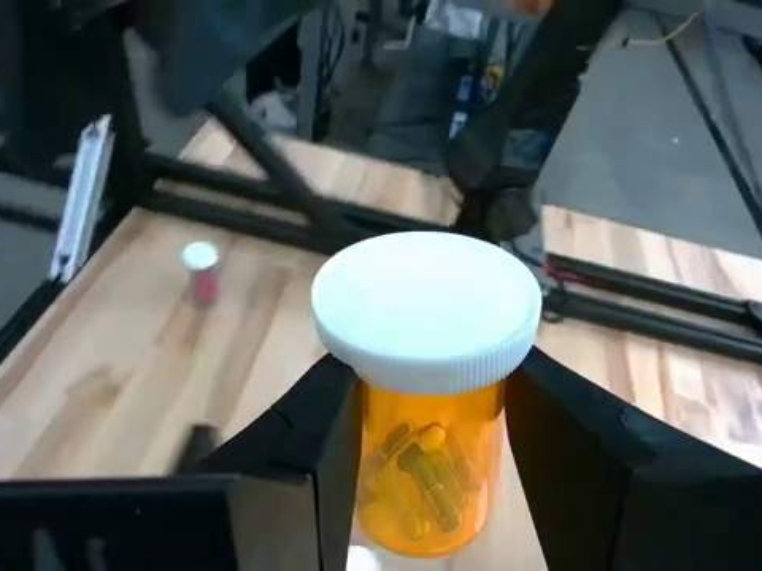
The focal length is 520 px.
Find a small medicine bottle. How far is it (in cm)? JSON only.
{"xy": [424, 298], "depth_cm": 9.5}
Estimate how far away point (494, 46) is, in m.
2.33
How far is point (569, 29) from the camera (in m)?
0.37
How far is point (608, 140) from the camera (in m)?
2.44
